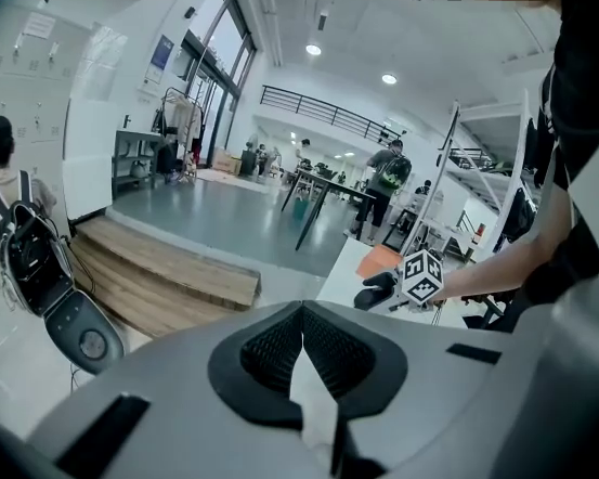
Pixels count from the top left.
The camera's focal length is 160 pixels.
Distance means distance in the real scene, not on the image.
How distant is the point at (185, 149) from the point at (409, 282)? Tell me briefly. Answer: Roughly 10.7 feet in a straight line.
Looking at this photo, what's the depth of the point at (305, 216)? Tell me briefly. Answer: Roughly 9.4 feet from the viewpoint.
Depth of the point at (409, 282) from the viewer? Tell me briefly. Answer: 1.0 feet or so.
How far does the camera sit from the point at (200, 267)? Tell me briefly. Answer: It's 3.8 feet away.
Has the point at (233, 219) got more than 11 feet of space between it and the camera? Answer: no
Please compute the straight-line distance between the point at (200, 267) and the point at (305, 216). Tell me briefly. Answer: Just about 6.7 feet.
